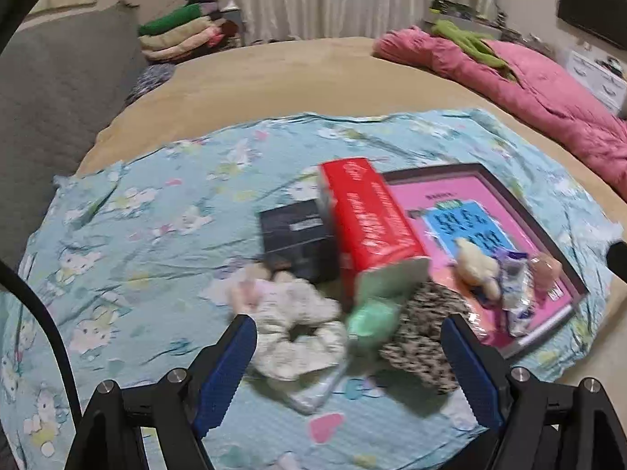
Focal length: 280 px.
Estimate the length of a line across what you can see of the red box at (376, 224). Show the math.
Physical size ≈ 7.3 cm
Edges: (337, 237), (405, 216)
Apparent size = sqrt((405 - 337)^2 + (237 - 216)^2) = 71 px
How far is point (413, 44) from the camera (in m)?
0.914
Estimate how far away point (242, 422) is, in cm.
20.8
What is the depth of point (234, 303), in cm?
26.2
